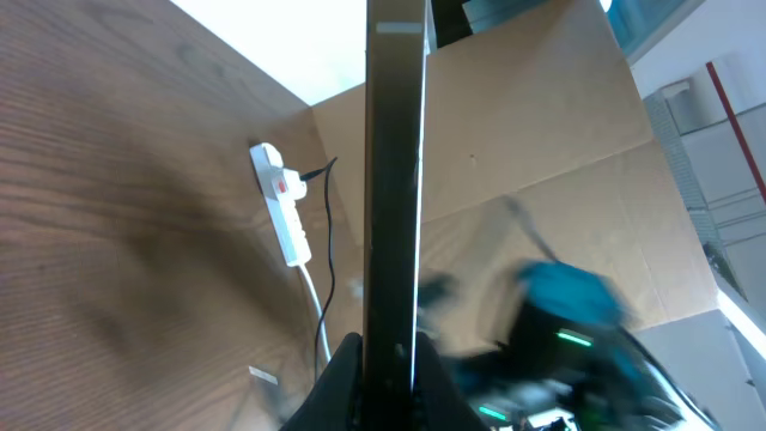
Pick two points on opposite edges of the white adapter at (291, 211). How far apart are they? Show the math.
Physical span ~ 20.2 cm
Endpoints: (269, 144), (308, 260)
Span in pixels = sqrt((308 - 269)**2 + (260 - 144)**2) = 122 px
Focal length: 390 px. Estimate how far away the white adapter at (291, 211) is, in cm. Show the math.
Distance from the camera = focal length * physical span / span in pixels = 390 * 20.2 / 122 = 64.6 cm
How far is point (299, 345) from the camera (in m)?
0.57
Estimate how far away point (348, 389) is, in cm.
6.7
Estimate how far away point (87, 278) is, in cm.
29.7
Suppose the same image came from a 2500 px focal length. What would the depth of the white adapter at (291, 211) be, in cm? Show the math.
Distance from the camera = focal length * physical span / span in pixels = 2500 * 20.2 / 122 = 413.9 cm
